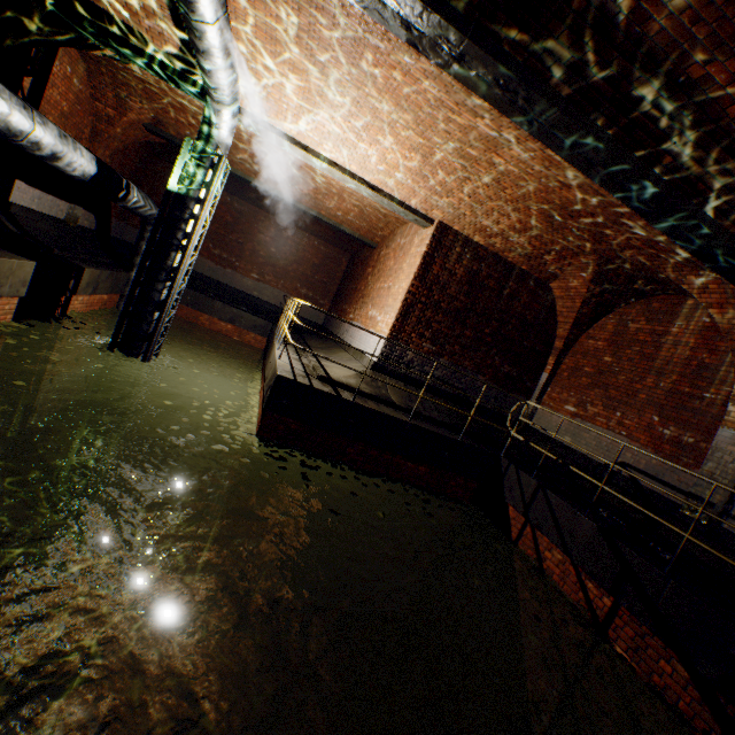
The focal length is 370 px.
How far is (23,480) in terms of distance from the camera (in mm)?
8086

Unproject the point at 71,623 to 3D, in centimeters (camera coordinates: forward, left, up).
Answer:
(602, 484, -419)

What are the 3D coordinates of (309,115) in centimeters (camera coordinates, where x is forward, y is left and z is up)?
(706, 111, 484)

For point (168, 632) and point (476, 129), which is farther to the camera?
point (168, 632)

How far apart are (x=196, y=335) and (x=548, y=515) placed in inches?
554

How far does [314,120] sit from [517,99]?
4483 millimetres

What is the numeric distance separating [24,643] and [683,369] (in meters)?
12.4

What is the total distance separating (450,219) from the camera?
8742mm

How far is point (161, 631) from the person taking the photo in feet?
20.2

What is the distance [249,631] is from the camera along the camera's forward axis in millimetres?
6758

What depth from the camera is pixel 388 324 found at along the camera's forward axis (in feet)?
30.5

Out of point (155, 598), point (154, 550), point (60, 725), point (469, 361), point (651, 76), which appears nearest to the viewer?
point (651, 76)

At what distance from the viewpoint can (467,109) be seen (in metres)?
5.03

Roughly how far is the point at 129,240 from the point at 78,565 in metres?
13.6

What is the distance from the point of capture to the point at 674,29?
10.2ft

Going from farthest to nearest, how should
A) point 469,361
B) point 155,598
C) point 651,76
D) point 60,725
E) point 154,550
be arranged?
point 469,361
point 154,550
point 155,598
point 60,725
point 651,76

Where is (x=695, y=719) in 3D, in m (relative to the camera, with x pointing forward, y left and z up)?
(3.97, -3.54, -3.81)

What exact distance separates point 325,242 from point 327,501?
1388 cm

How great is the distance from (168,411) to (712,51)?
1645cm

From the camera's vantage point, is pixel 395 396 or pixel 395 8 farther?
pixel 395 396

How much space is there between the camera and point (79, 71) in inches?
372

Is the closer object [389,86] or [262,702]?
[389,86]

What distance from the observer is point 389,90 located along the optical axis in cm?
556
